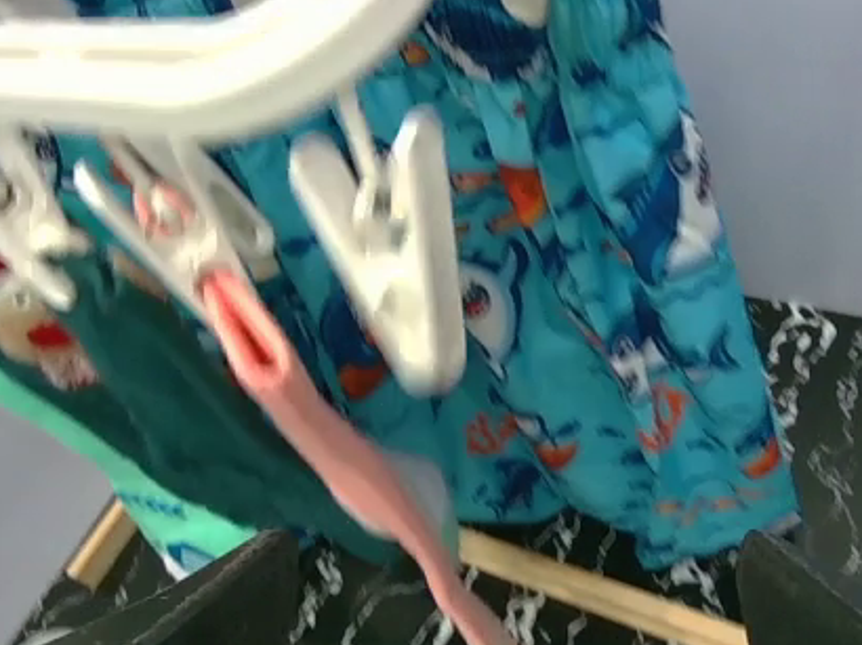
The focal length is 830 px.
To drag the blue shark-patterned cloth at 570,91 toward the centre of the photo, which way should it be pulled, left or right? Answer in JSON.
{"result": "left"}
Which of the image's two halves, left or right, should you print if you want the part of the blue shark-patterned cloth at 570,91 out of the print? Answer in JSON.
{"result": "left"}
